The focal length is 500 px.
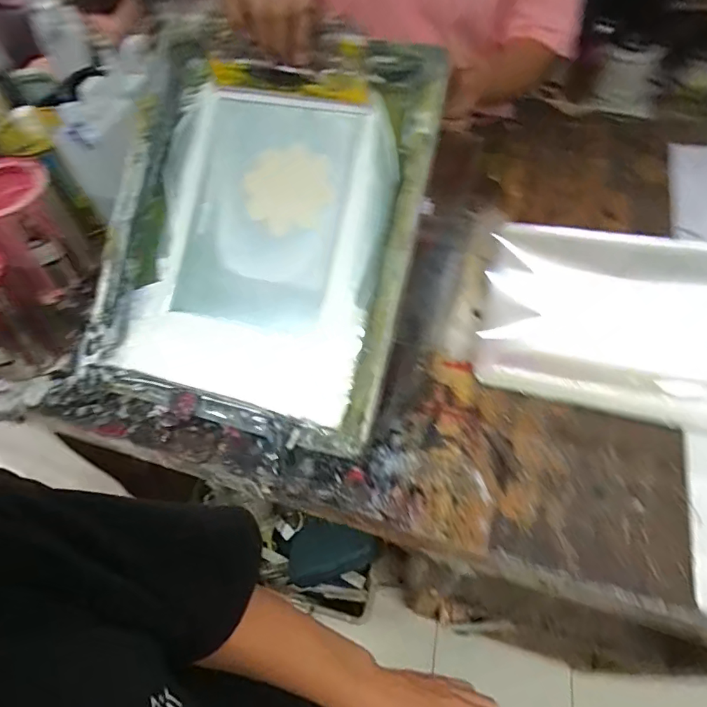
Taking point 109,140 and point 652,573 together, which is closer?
point 652,573

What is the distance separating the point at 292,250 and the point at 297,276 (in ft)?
0.10

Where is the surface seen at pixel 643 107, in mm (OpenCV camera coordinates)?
(983, -833, 1696)

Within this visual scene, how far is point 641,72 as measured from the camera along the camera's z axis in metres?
1.61

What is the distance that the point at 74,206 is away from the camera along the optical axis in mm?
733

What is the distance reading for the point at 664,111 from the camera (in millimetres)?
1718

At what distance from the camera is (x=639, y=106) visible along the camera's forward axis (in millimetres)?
1691

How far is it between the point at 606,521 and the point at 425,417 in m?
0.21

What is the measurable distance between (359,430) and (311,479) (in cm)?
8.8

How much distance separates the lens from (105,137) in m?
0.65

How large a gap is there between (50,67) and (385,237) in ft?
2.64

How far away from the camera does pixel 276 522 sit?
1.24 m

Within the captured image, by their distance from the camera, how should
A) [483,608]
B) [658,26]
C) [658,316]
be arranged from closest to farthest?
[658,316]
[483,608]
[658,26]

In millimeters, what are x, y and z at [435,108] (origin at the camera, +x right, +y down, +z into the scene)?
(90, -267, 546)

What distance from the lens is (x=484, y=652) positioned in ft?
3.87

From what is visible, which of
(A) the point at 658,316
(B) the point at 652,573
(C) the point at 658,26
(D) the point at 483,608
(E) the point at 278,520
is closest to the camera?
(B) the point at 652,573

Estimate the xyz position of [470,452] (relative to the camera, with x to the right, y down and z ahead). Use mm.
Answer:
(132, 111, 563)

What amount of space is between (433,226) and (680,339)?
0.38 metres

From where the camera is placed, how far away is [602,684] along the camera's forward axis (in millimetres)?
1108

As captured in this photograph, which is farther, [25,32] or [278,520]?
[278,520]

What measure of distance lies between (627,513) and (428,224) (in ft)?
1.62

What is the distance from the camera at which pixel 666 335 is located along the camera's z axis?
64.1 centimetres
